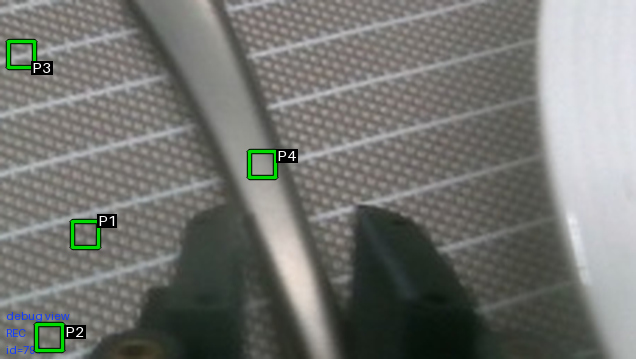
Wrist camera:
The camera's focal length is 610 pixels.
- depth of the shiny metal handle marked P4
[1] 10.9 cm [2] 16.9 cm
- [1] 10.9 cm
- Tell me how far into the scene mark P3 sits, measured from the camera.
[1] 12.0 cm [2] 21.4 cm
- [1] 12.0 cm
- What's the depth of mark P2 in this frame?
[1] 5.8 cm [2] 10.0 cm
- [2] 10.0 cm
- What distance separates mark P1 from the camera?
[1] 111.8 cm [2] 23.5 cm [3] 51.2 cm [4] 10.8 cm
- [4] 10.8 cm
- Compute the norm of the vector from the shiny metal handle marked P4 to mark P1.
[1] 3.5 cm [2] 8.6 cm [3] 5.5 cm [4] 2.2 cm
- [1] 3.5 cm
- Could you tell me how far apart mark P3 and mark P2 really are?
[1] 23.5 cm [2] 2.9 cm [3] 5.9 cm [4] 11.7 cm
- [3] 5.9 cm
